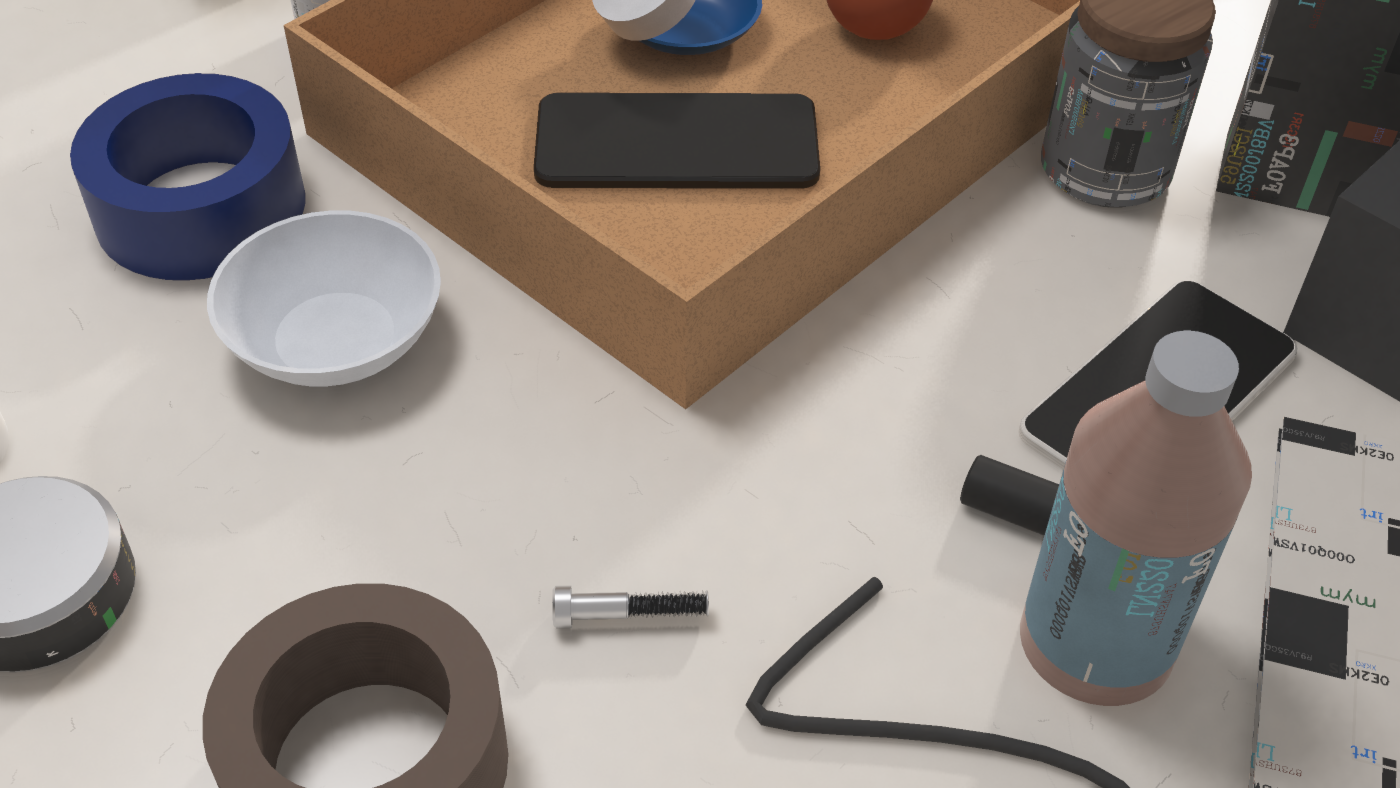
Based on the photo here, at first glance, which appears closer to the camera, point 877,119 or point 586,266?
point 586,266

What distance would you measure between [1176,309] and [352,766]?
1.530 feet

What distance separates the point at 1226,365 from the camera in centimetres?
58.3

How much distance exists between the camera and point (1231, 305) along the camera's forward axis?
845mm

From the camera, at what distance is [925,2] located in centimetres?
96.6

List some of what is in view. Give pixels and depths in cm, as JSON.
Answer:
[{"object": "bolt", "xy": [621, 605], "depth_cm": 71.0}, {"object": "phone", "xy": [676, 140], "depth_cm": 92.1}]

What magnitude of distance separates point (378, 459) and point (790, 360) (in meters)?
0.21

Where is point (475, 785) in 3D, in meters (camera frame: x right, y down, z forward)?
(-0.086, 0.150, 0.628)

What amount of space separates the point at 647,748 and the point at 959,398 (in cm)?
24.6

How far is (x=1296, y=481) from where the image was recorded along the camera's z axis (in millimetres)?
766

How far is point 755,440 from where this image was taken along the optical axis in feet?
2.59

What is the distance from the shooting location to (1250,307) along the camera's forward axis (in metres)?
0.85

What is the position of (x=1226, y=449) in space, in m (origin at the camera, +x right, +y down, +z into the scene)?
(0.193, 0.020, 0.600)

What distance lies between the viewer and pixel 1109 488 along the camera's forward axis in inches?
23.94

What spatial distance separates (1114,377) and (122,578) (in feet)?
1.56

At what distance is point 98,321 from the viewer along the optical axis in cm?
83.7

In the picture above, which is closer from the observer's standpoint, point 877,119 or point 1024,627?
point 1024,627

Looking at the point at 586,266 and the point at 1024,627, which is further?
the point at 586,266
